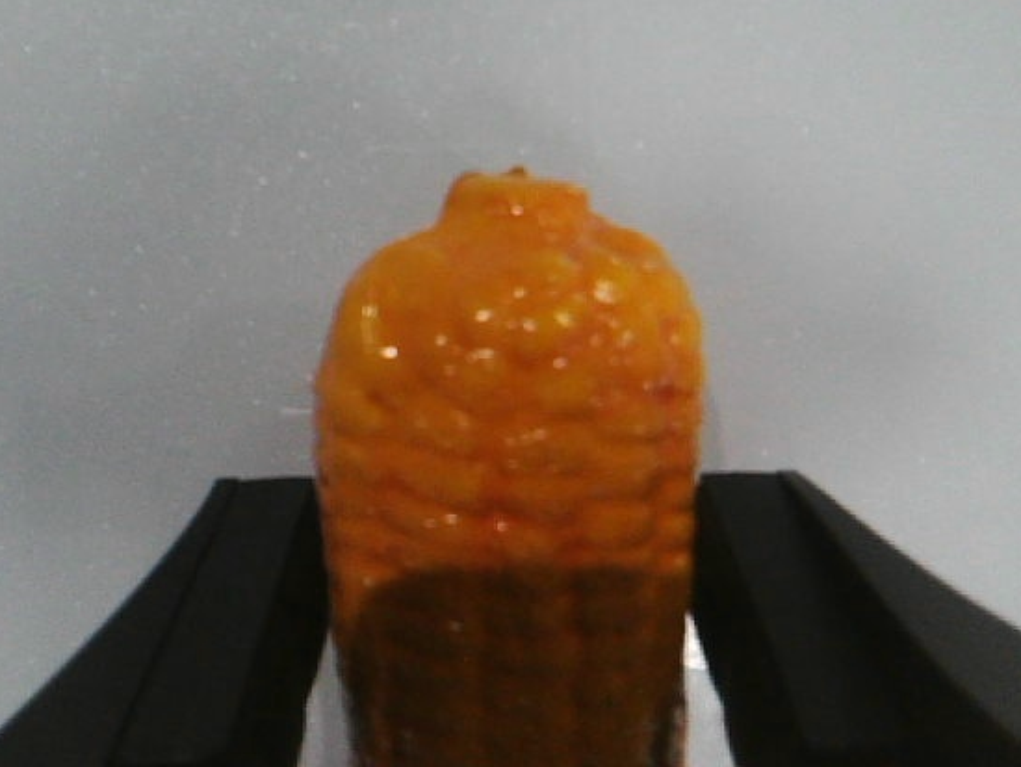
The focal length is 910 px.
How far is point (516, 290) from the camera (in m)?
0.091
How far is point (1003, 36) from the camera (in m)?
0.130
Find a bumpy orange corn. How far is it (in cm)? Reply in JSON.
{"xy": [513, 376], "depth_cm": 9.0}
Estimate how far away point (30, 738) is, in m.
0.072
